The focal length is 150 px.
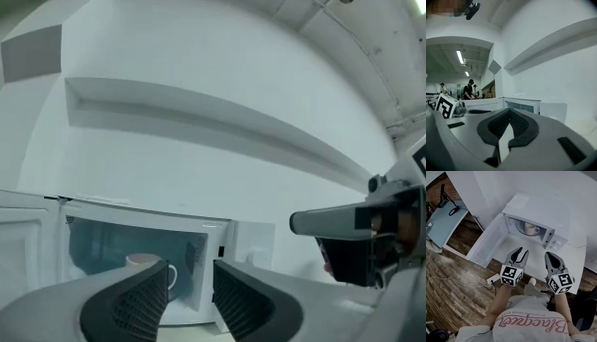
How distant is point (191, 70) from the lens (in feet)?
1.945

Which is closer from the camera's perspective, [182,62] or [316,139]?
[182,62]

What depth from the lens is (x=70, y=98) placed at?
46.7 centimetres

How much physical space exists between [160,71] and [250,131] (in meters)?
0.546

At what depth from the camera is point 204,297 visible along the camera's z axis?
24.1 centimetres

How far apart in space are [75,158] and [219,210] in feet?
2.278

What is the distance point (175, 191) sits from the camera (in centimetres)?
60.9

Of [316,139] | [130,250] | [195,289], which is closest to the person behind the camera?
[195,289]

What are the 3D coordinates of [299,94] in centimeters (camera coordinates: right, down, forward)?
(55.3, -49.9, 85.1)

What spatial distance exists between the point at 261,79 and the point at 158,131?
23.95 inches

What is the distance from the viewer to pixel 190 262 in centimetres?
34.8

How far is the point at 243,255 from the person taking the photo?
256mm

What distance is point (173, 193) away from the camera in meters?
0.604

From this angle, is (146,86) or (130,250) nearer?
(130,250)

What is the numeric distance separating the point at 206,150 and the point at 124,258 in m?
0.566

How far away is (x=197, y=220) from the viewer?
0.275 m

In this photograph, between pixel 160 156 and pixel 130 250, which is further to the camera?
pixel 160 156

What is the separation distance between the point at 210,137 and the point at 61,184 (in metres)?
0.723

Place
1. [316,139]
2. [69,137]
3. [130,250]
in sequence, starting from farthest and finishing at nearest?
[316,139] > [69,137] > [130,250]

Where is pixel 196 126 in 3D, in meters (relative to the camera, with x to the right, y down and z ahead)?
(-0.079, -0.220, 0.715)

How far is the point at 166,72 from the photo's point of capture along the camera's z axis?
1.793 feet

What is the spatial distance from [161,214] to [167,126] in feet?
1.702

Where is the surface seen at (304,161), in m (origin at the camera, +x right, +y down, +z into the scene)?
(0.616, -0.073, 0.937)
